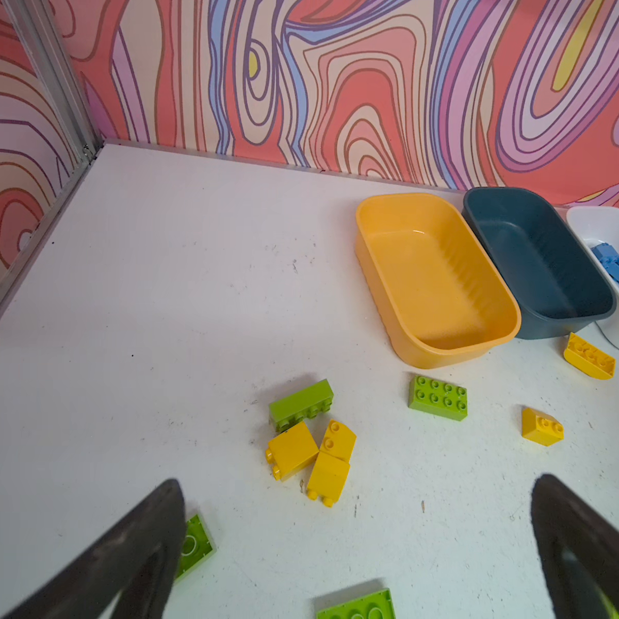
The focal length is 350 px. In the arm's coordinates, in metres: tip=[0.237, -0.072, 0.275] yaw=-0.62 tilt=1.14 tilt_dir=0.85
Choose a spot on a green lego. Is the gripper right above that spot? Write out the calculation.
Green lego: at (441, 398)
Where the gripper would land: (288, 565)
Error right in the picture ≈ 0.156 m
Error up in the picture ≈ 0.143 m
Picture right, in the arm's axes = (cos(yaw), sin(yaw)) = (cos(-0.62), sin(-0.62)) = (0.814, -0.581)
Picture up, in the arm's axes = (-sin(yaw), cos(yaw)) = (0.581, 0.814)
Move = error right × picture right + error up × picture up = 0.156 × (0.814, -0.581) + 0.143 × (0.581, 0.814) = (0.210, 0.026) m
Target = tip + move = (0.237, -0.072) + (0.210, 0.026) = (0.447, -0.046) m
Length of the move = √(0.210² + 0.026²) = 0.212 m
Lined up (within 0.02 m)? 0.212 ≥ 0.02, so no
